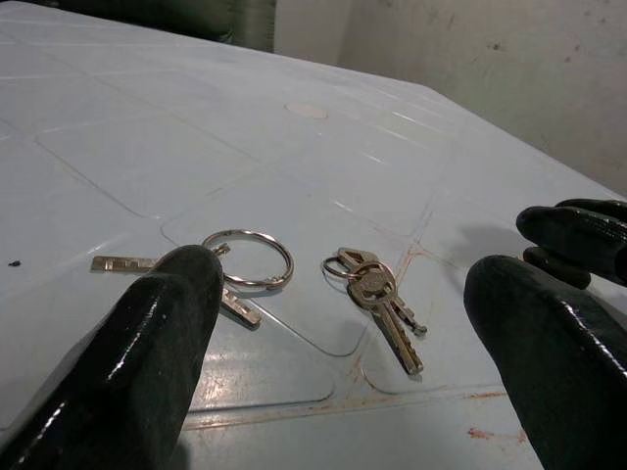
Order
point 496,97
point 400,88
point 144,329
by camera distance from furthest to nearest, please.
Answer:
point 496,97 > point 400,88 > point 144,329

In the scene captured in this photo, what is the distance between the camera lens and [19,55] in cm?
38.2

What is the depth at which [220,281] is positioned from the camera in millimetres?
101

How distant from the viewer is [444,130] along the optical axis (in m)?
0.559

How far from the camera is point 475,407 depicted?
14.4 centimetres

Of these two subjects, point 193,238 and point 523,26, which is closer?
point 193,238

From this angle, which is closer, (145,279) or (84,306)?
(145,279)

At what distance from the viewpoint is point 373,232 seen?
240 mm

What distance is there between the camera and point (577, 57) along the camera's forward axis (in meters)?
0.849

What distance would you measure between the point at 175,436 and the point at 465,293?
0.250 ft

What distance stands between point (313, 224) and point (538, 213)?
0.122 m

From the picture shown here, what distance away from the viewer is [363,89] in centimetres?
69.8

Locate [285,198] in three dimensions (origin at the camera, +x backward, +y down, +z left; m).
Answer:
(-0.251, -0.020, 0.022)

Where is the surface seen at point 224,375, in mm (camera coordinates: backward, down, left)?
(-128, 47, 31)

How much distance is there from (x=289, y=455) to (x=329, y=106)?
45.2 centimetres

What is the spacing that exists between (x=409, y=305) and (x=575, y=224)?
9.3 centimetres

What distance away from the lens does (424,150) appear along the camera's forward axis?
0.435 metres

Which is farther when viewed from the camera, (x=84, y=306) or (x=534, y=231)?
(x=534, y=231)

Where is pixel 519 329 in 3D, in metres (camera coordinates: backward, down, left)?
(-0.080, 0.020, -0.040)

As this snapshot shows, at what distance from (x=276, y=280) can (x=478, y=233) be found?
6.54 inches

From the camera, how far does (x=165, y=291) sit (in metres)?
0.073

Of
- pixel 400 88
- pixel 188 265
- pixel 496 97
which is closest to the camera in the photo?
pixel 188 265

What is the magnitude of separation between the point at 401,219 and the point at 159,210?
151mm
